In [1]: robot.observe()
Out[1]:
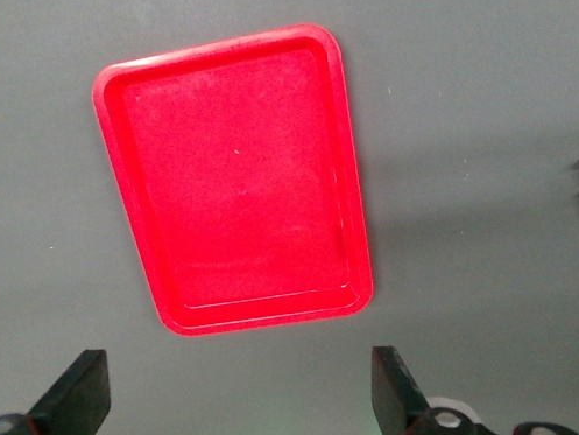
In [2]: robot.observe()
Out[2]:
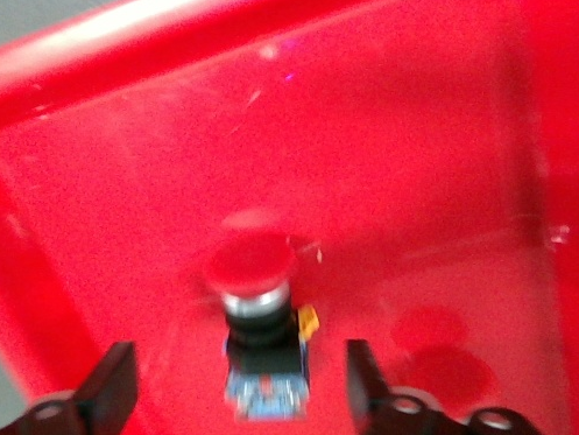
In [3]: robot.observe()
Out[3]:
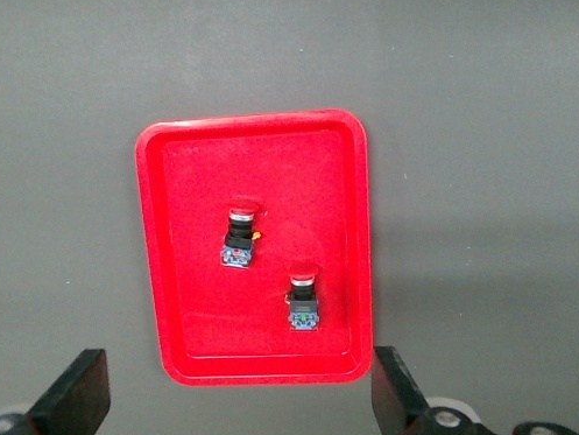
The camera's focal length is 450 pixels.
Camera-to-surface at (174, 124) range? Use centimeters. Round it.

Roughly 51cm from the viewpoint.

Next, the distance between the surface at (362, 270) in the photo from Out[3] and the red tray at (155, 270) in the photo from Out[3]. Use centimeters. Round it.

Looks like 25cm.

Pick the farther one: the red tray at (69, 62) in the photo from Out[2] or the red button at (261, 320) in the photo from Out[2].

It's the red button.

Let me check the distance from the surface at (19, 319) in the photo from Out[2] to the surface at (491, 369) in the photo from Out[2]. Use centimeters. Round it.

~22cm

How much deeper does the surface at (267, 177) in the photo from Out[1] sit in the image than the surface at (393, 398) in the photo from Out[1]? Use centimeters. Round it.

Roughly 39cm.

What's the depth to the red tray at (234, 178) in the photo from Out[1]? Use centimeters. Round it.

The camera is 52cm from the red tray at (234, 178) in the photo from Out[1].

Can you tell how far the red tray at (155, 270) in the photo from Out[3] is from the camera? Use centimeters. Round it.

That's 55cm.

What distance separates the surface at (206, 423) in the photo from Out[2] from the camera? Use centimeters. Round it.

Looks like 24cm.

